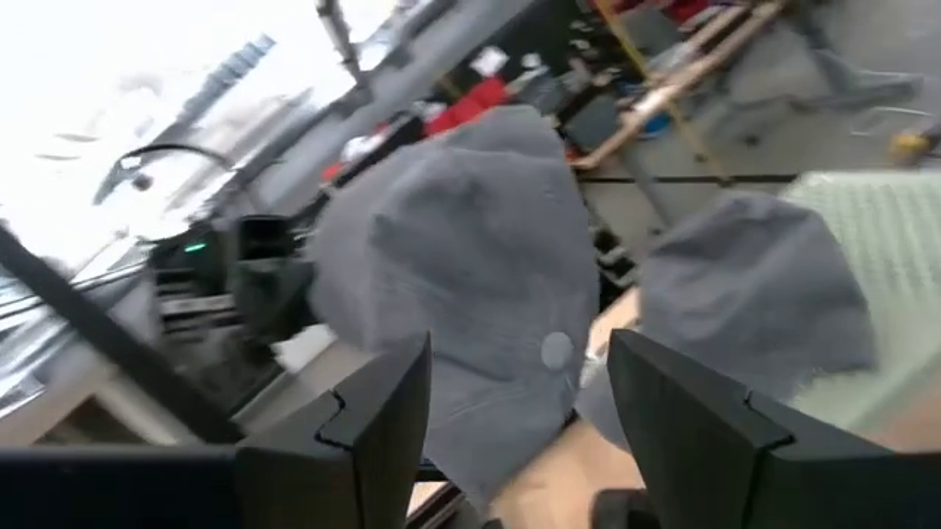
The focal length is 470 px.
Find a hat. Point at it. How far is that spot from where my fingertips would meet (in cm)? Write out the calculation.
Where the fingertips would meet: at (517, 348), depth ≈ 10.9 cm
Hat: at (753, 301), depth ≈ 31.1 cm
Ahead = object depth − fingertip depth = 31.1 − 10.9 = 20.2 cm
Right of the fingertips ≈ 17.6 cm
Down from the fingertips ≈ 0.4 cm
Total distance = √(ahead² + right² + down²) = √(20.2² + 17.6² + 0.4²) = 26.8 cm
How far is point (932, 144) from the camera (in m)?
2.06
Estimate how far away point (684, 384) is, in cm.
7.5
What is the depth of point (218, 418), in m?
0.61
